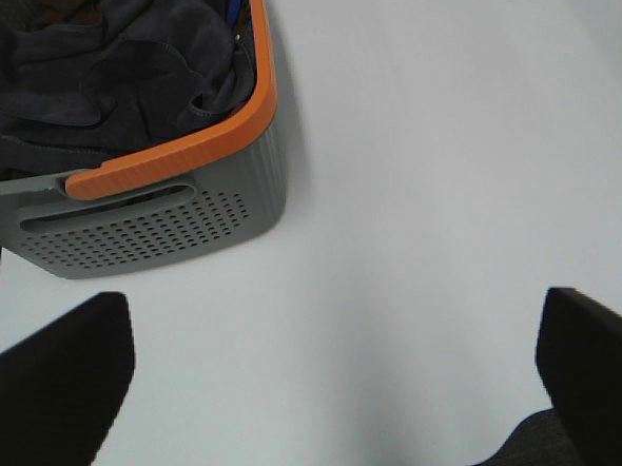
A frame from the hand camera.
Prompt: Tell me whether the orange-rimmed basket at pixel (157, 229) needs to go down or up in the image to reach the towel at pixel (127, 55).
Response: up

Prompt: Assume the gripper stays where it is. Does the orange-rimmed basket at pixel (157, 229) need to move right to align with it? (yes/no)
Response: yes

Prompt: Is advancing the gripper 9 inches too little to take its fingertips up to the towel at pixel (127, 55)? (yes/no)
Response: yes

